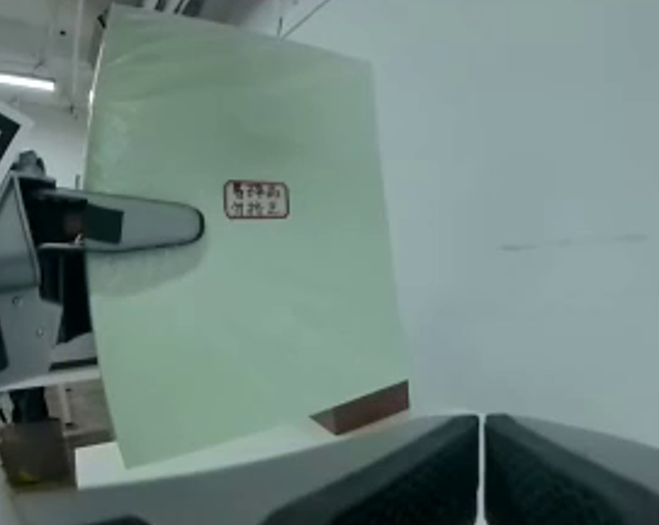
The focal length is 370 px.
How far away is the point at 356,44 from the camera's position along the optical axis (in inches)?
48.64

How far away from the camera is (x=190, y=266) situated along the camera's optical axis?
0.273m

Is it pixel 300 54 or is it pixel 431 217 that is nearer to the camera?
pixel 300 54

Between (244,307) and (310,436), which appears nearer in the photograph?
(244,307)

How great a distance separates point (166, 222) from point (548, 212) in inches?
27.12

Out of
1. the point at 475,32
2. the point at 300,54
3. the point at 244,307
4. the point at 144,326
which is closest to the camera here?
the point at 144,326

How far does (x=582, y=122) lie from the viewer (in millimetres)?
583

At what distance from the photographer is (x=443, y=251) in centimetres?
90.5

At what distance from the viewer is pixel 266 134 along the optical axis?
306mm

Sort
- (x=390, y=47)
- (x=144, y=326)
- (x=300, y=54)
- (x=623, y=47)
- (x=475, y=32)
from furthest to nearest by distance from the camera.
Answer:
(x=390, y=47)
(x=475, y=32)
(x=623, y=47)
(x=300, y=54)
(x=144, y=326)

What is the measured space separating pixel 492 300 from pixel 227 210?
0.677 metres

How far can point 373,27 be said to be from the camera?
1156 millimetres

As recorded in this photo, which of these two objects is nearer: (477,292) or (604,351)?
(604,351)

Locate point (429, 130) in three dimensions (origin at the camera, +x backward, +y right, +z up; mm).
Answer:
(-937, 254, 362)

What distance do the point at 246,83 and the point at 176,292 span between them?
0.566 ft

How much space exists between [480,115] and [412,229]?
1.183 feet

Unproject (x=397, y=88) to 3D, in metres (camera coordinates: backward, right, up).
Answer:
(-1.047, 0.181, 0.530)

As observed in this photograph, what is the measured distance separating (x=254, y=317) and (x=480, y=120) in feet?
2.482

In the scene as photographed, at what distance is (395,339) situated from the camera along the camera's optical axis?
331 millimetres

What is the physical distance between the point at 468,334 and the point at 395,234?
36.2 cm

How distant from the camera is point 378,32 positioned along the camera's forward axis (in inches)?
44.55

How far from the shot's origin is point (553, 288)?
65.5cm

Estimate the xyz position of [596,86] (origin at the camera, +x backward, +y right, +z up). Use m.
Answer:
(-0.549, 0.510, 0.363)
